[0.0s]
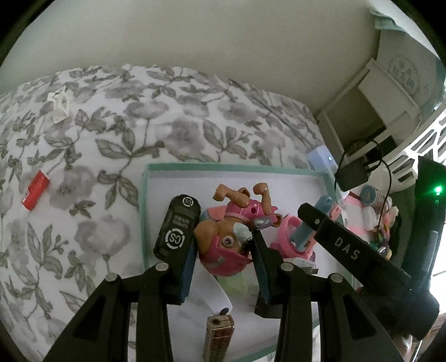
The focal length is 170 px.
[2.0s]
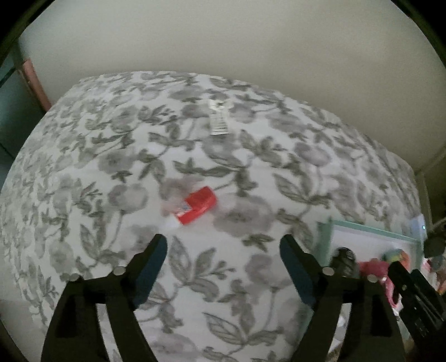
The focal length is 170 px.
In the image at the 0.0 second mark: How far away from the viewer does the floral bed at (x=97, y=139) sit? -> 0.180m
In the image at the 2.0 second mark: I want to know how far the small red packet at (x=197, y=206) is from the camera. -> 0.191m
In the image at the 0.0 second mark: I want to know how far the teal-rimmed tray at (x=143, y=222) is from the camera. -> 0.148m
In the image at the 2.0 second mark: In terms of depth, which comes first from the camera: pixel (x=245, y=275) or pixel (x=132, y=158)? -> Pixel (x=245, y=275)
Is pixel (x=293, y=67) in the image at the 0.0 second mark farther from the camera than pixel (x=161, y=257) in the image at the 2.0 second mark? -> Yes
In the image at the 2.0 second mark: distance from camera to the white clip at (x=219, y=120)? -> 0.250m
